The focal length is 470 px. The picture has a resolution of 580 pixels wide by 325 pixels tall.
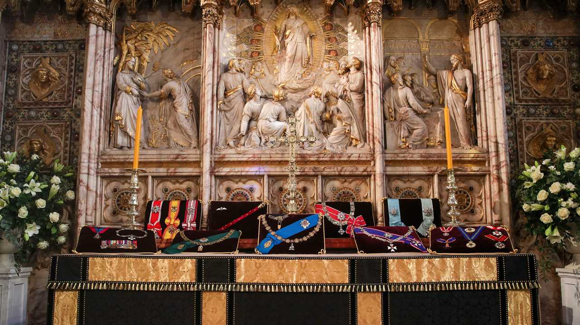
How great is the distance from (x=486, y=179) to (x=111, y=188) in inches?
248

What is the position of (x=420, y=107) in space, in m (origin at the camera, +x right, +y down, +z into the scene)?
(2.27, -0.95, 8.17)

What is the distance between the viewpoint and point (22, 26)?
337 inches

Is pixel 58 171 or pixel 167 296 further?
pixel 58 171

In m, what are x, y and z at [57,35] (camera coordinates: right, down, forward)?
(-4.24, -2.31, 8.55)

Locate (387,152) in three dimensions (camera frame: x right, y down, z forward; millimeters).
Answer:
(1631, -163, 7863)

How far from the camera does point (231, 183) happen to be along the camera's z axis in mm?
7871

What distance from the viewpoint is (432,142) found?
8125 mm

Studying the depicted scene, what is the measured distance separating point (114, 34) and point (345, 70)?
4.20 meters

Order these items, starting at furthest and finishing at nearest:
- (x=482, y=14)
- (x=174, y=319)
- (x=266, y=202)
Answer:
(x=482, y=14) → (x=266, y=202) → (x=174, y=319)

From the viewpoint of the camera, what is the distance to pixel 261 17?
8.66 meters

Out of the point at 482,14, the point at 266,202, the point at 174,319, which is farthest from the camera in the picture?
the point at 482,14

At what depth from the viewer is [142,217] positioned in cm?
778

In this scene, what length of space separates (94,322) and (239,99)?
4.85m

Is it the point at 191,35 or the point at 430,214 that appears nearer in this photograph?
the point at 430,214

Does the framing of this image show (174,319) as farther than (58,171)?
No

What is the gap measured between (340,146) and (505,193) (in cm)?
274

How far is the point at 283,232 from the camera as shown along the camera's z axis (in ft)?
15.0

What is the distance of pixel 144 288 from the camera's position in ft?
13.6

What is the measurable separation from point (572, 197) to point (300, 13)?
539 cm

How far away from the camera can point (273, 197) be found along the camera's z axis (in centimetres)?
783

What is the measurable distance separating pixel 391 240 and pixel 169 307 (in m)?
2.17

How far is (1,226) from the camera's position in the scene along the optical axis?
6.38 meters
